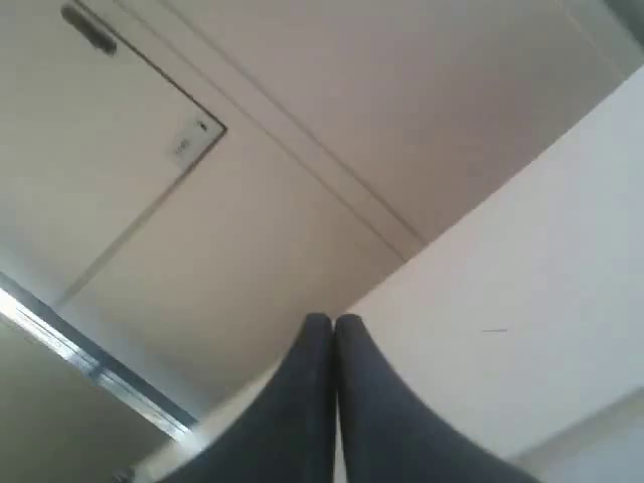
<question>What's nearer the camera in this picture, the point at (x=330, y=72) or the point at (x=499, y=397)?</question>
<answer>the point at (x=499, y=397)</answer>
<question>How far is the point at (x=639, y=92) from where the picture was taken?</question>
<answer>around 25.6 in</answer>
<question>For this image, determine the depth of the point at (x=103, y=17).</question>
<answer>around 27.7 in</answer>
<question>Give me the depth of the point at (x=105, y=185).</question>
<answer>around 30.9 in</answer>
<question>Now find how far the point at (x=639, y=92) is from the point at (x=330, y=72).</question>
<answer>around 16.1 in</answer>
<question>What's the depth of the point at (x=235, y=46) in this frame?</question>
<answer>around 28.1 in</answer>
